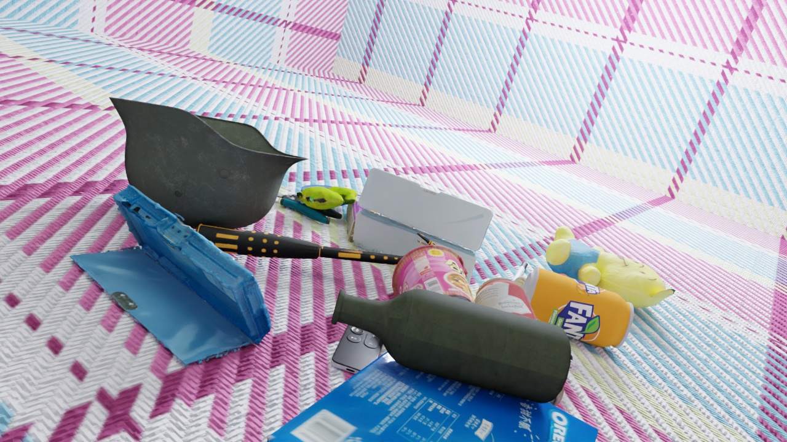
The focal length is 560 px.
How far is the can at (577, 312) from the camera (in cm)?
79.2
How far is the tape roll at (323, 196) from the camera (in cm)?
104.7
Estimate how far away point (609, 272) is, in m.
0.949
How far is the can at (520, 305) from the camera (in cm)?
62.5
